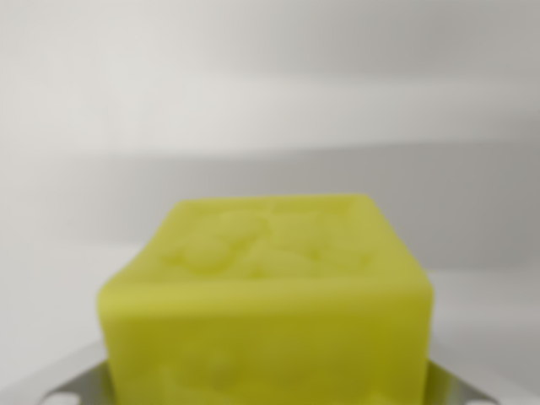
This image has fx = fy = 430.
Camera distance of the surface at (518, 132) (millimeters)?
That's 170 mm.
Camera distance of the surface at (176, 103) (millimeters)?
That's 168 mm.
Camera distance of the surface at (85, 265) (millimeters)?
That's 188 mm.
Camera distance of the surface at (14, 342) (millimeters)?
That's 200 mm.
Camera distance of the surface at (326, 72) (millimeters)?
That's 164 mm.
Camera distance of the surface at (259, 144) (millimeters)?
That's 172 mm.
